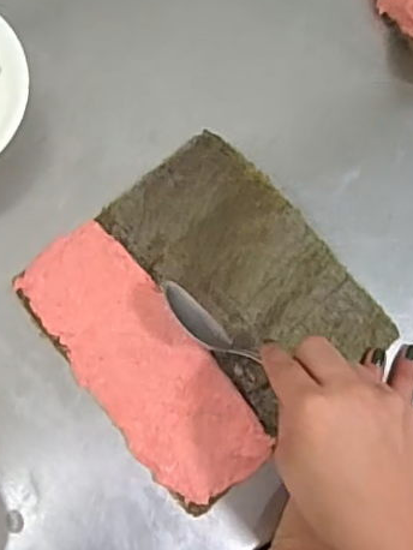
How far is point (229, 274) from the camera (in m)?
0.455
